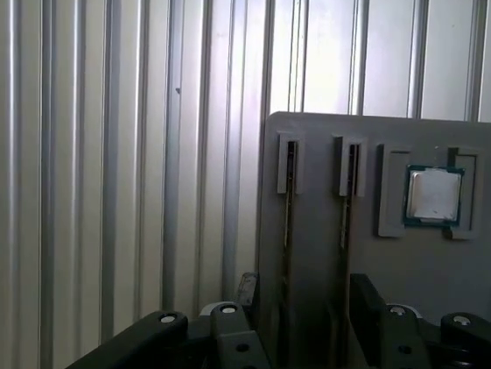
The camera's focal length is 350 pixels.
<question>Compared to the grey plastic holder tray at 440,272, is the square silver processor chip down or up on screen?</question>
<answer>up</answer>
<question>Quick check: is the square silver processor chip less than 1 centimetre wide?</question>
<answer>nope</answer>
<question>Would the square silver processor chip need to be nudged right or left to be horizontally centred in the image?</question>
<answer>left</answer>
